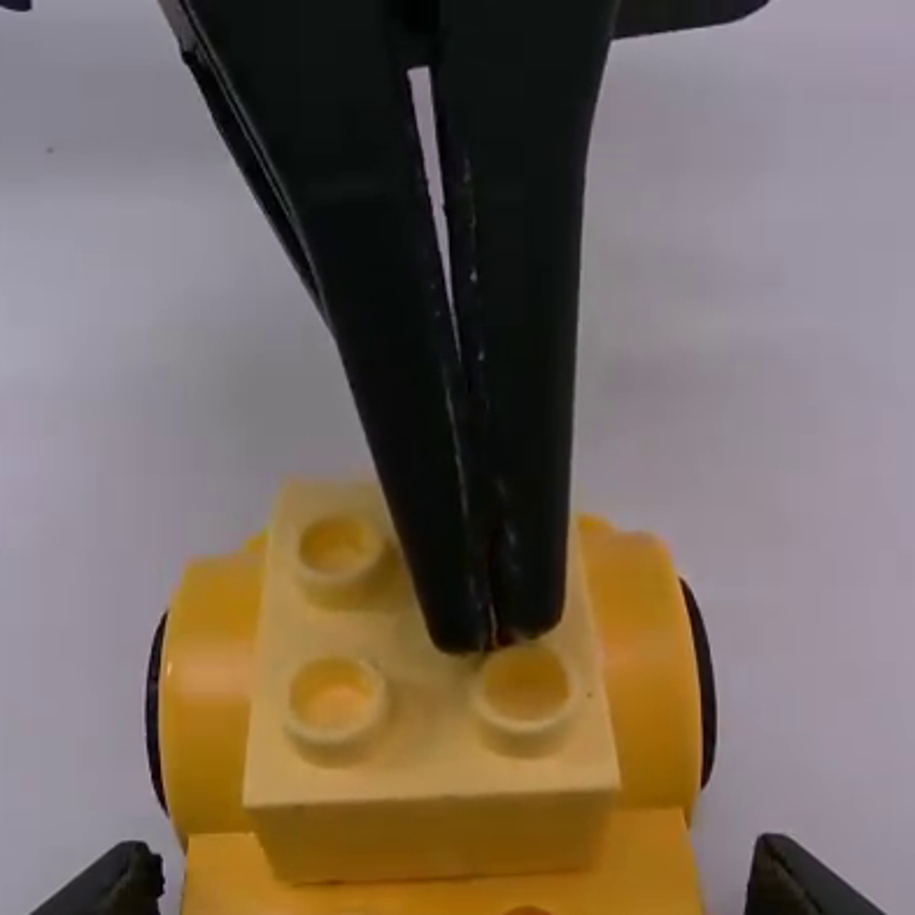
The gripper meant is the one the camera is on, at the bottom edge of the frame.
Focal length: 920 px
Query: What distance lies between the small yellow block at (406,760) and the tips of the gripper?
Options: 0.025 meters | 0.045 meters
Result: 0.025 meters
